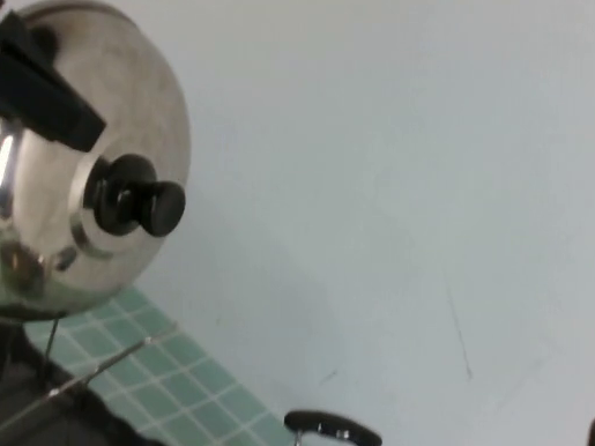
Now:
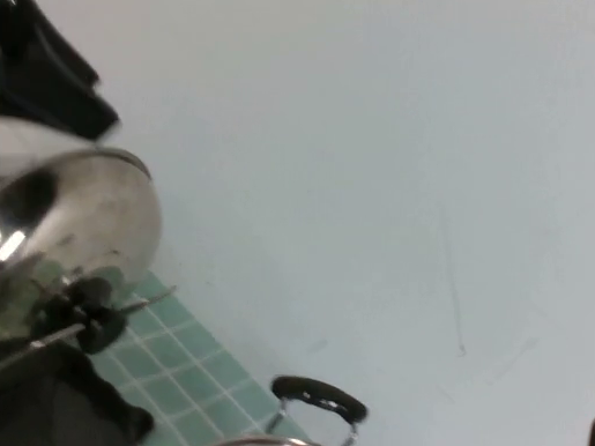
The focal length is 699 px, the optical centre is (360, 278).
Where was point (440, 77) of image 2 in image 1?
[434, 113]
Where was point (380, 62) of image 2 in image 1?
[376, 102]
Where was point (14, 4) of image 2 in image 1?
moved
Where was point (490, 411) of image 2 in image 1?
[502, 432]
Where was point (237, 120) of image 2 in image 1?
[241, 162]
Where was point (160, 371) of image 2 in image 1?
[178, 409]
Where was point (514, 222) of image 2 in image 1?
[514, 247]
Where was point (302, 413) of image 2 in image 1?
[317, 445]
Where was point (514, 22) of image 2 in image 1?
[501, 58]
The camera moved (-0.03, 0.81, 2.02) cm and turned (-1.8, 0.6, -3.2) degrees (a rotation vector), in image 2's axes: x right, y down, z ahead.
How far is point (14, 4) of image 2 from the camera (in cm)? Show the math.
In image 1: it moved, so can't triangulate
Depth by eye ≈ 32.5 cm
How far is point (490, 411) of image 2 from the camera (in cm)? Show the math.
In image 1: (502, 432)
Lens distortion: small
With the camera's turn undone = (502, 432) rotated by (1.8, -0.6, 3.2) degrees = (485, 416)
Disparity in x = 485 − 490 = -5 px, too small to triangulate
Depth by eye ≈ 60.6 cm
